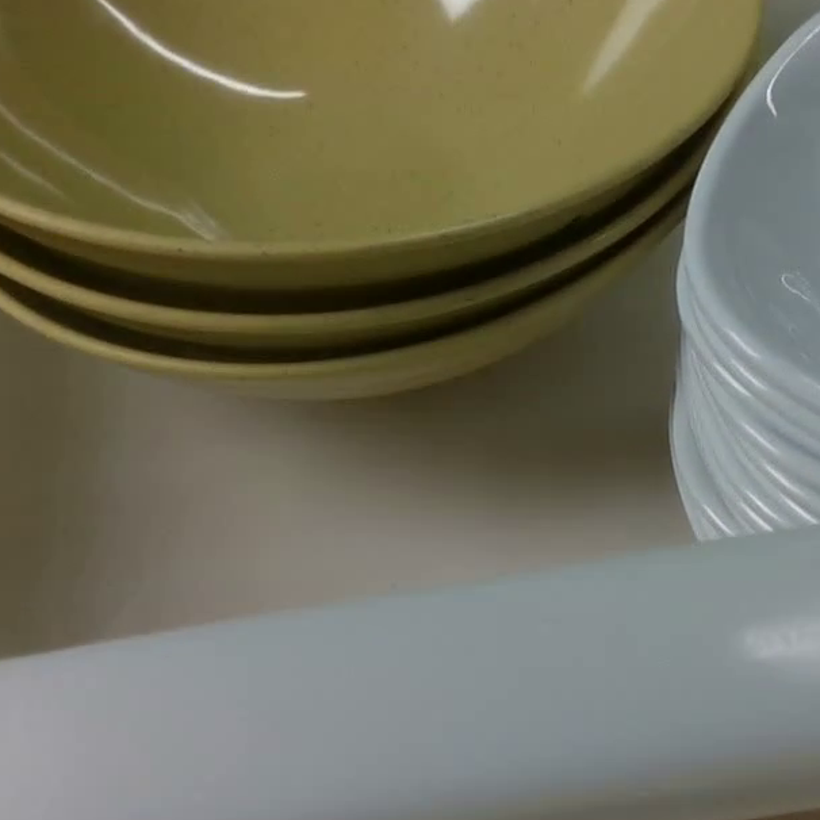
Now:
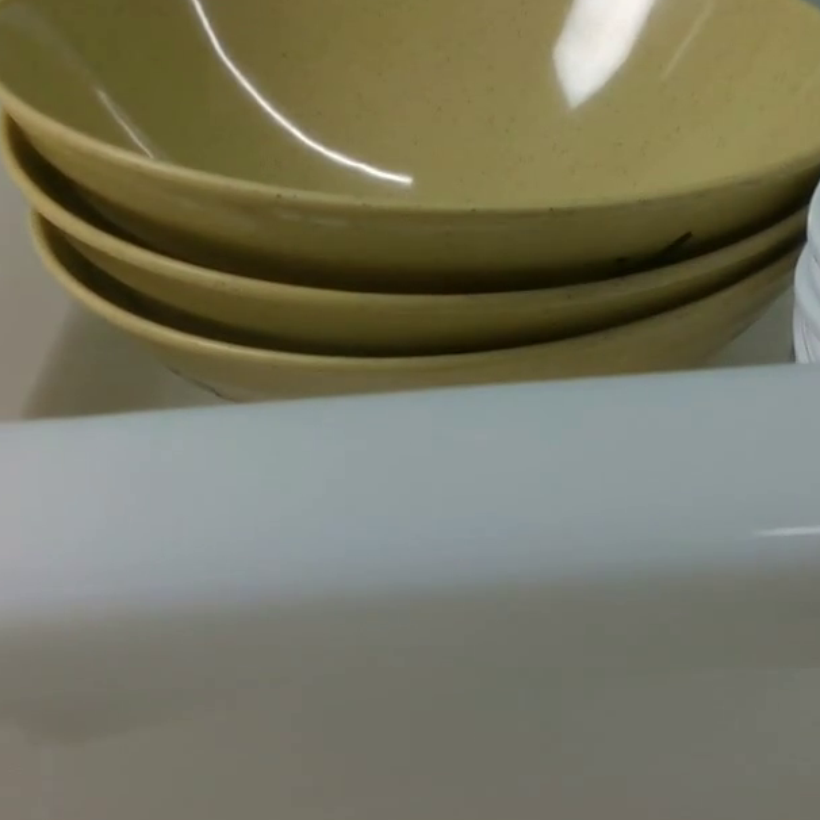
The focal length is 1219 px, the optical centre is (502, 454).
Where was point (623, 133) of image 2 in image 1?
[514, 8]
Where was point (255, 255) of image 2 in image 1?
[165, 285]
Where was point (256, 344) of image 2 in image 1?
[180, 351]
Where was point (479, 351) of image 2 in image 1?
[392, 343]
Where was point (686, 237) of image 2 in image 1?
[576, 219]
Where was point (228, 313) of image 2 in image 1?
[148, 333]
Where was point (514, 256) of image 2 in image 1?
[414, 267]
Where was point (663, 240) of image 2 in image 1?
[555, 227]
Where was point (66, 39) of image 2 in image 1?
out of view
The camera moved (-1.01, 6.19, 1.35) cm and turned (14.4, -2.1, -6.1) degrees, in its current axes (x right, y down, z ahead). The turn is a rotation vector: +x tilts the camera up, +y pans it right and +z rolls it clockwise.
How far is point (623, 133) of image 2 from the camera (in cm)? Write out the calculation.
Match in image 1: (514, 8)
Lens distortion: small
With the camera's turn undone = (514, 8) rotated by (-14.4, 2.1, 6.1) degrees = (586, 337)
Parallax in y = 337 - 133 = 204 px
Pixels from centre = 337 - 454 = -117 px
Depth = (focal length × move down - pixels from centre × move ahead) / parallax = (1219 × 6.19 - (-117) × 1.35) / 204 = (7545.61 - (-157.95)) / 204 = 7703.56 / 204 = 37.8 cm
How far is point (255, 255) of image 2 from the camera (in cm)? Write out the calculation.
Match in image 1: (165, 285)
Lens distortion: small
With the camera's turn undone = (165, 285) rotated by (-14.4, 2.1, 6.1) degrees = (218, 561)
Parallax in y = 561 - 255 = 306 px
Pixels from centre = 561 - 454 = 107 px
Depth = (focal length × move down - pixels from centre × move ahead) / parallax = (1219 × 6.19 - 107 × 1.35) / 306 = (7545.61 - 144.45) / 306 = 7401.16 / 306 = 24.2 cm
